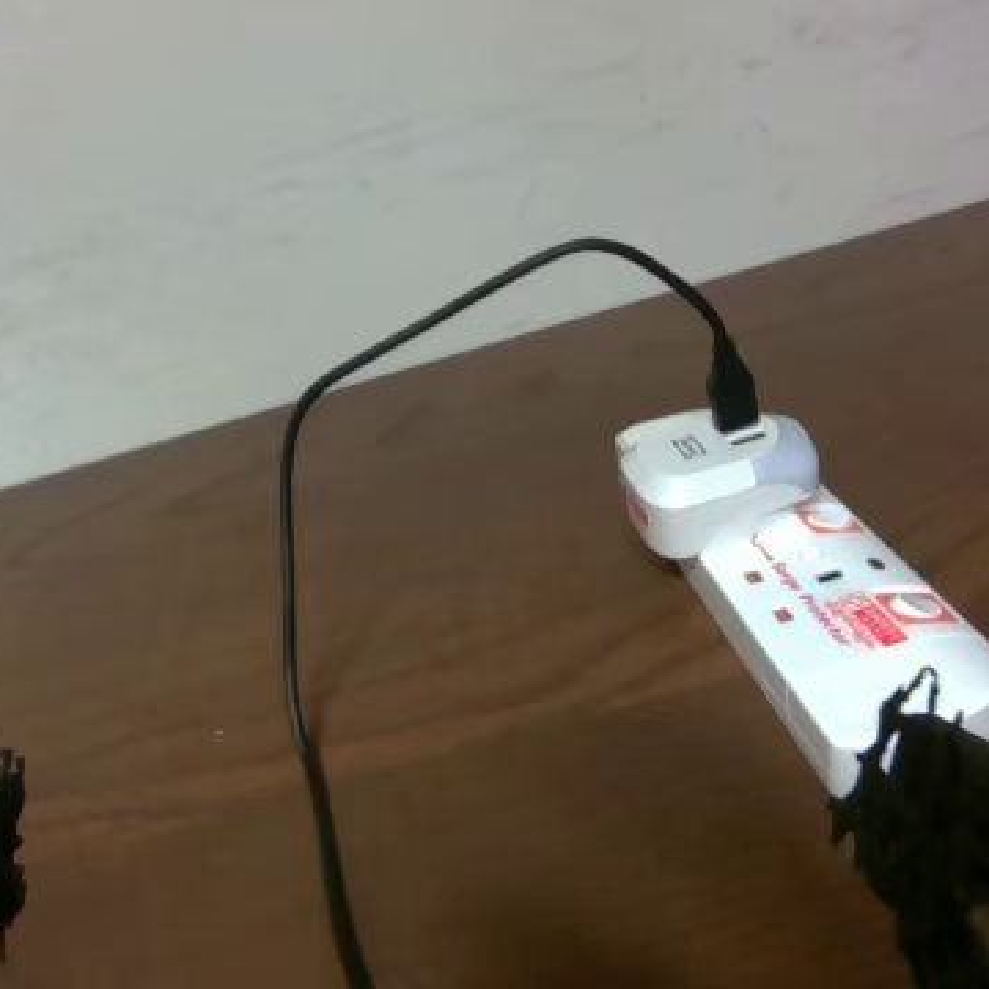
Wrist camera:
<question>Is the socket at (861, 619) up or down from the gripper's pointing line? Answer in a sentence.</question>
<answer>To aim directly at the socket at (861, 619), the end effector must shift, in its own frame, down.</answer>
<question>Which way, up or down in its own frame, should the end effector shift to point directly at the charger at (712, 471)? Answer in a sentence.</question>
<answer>In the gripper's own frame, the vertical direction toward the charger at (712, 471) is down.</answer>
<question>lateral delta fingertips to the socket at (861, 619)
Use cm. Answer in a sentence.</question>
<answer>Measured left/right from the fingertips, the socket at (861, 619) sits 14.8 centimetres to the right.</answer>
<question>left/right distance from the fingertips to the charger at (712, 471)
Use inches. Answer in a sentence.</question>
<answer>The lateral offset of the charger at (712, 471) from the gripper fingertips is 4.4 inches to the right.</answer>
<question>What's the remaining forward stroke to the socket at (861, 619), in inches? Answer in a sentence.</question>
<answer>The forward distance from the fingertips along the gripper's pointing direction to the socket at (861, 619) is 7.1 inches.</answer>
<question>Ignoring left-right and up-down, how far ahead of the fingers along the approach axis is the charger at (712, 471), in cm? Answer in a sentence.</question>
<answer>The remaining forward travel before the fingers are even with the charger at (712, 471) is 23.7 centimetres.</answer>
